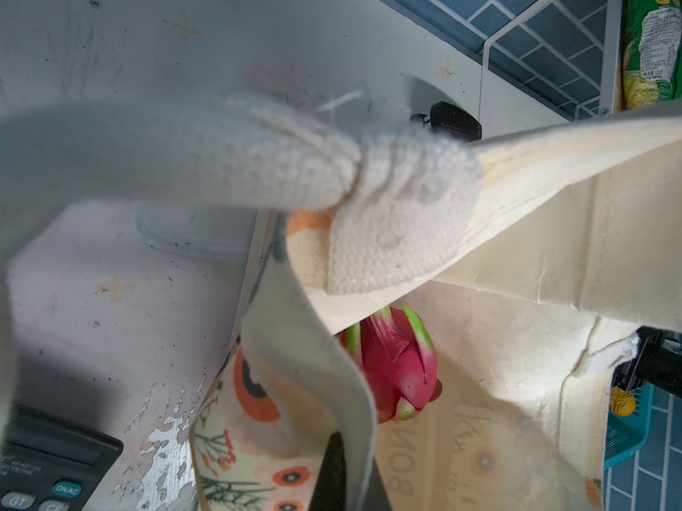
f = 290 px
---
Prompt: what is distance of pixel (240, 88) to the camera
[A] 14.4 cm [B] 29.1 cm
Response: B

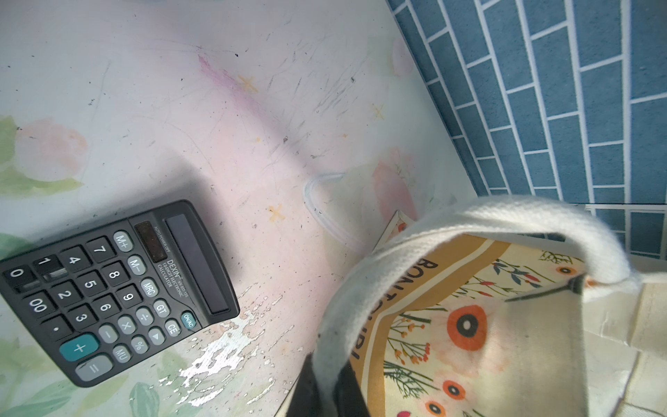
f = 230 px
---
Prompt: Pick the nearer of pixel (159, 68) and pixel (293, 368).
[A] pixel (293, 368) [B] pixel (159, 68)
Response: B

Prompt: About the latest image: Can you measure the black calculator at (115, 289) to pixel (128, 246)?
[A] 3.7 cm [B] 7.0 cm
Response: A

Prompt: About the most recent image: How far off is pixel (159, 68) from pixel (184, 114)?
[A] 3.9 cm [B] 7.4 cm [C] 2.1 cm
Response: A

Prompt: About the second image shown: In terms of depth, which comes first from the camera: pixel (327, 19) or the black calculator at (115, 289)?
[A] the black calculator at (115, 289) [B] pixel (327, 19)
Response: A

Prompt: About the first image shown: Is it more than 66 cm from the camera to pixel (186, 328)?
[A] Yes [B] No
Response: B

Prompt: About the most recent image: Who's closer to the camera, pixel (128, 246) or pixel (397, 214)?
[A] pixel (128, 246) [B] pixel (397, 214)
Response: A

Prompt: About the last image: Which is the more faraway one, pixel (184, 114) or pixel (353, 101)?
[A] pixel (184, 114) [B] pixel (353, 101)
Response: B

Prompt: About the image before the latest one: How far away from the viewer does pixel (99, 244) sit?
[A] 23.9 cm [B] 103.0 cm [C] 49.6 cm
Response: A

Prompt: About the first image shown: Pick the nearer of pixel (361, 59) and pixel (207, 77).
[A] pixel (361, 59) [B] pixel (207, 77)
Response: B

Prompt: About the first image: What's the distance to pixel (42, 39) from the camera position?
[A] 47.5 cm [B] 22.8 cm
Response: B

